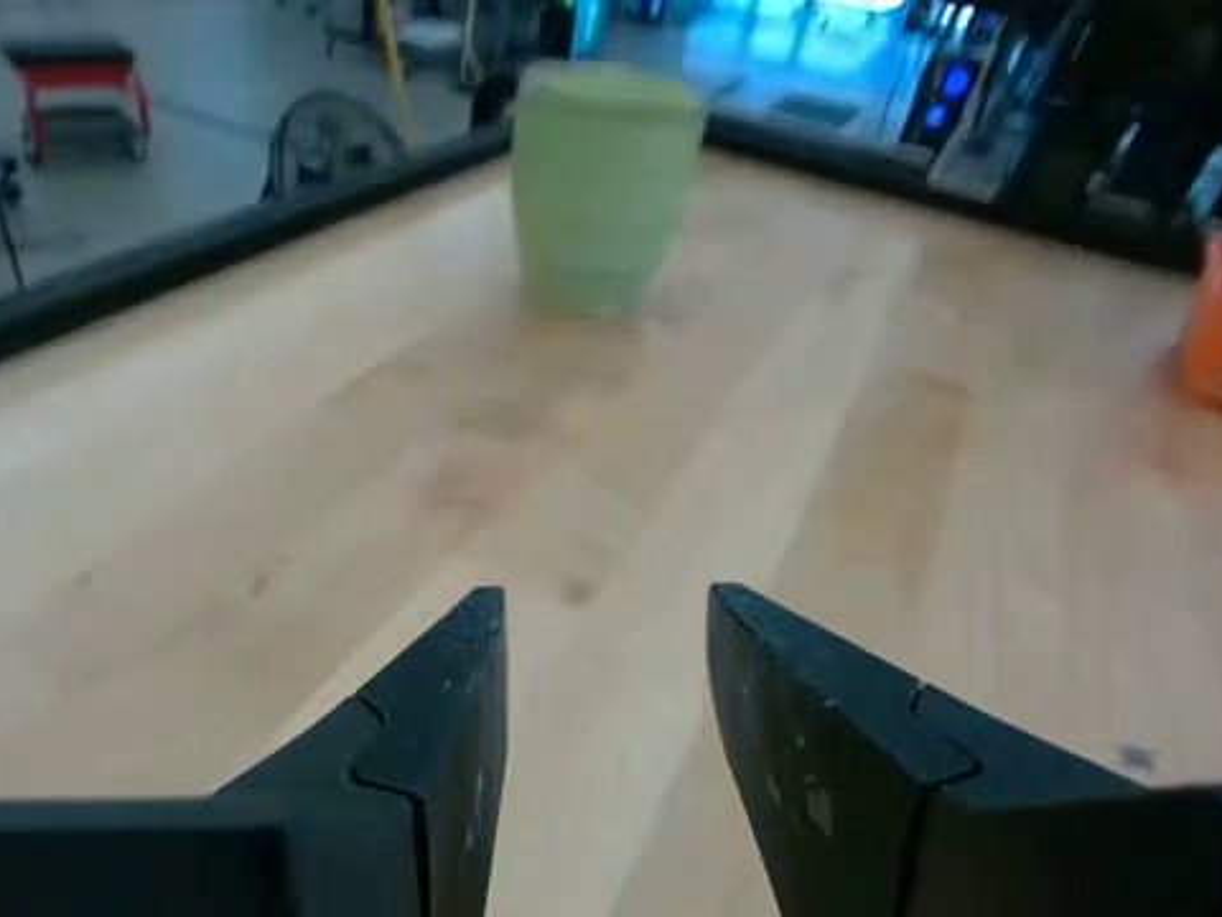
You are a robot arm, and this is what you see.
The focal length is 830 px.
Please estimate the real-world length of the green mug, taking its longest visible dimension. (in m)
0.126
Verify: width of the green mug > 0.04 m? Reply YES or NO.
YES.
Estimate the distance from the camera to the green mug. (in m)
0.346
